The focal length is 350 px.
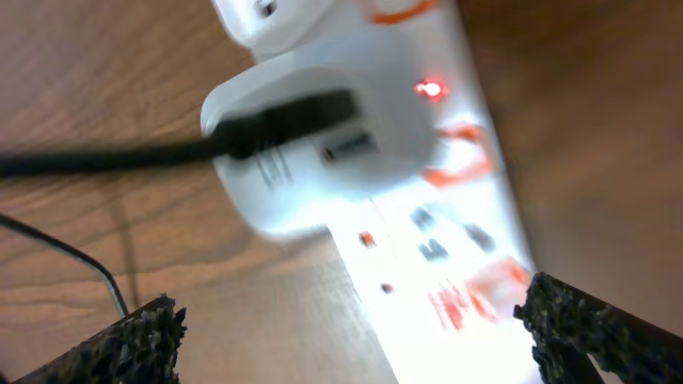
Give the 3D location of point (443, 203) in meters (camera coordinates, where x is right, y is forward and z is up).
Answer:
(0.036, 0.120, -0.004)

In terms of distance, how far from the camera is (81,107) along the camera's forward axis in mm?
182

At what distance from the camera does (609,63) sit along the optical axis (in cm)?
11.5

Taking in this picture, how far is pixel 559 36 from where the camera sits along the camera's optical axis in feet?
0.381

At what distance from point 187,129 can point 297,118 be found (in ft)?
0.341

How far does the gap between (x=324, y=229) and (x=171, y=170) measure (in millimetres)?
87

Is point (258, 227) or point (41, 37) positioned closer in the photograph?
point (258, 227)

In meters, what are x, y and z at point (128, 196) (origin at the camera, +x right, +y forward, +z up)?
(-0.118, 0.193, -0.004)

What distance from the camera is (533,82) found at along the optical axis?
0.122m

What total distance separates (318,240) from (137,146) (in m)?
0.107

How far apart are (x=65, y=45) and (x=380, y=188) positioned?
183 millimetres

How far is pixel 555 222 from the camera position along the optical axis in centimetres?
13.7

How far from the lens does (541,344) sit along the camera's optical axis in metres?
0.078

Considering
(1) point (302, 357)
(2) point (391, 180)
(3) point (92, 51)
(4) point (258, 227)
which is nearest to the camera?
(2) point (391, 180)

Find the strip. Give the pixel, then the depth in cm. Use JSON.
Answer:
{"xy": [448, 256], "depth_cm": 12.6}

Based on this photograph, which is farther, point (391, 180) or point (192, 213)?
point (192, 213)

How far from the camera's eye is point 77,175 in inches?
7.83

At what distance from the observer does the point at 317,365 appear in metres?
0.195
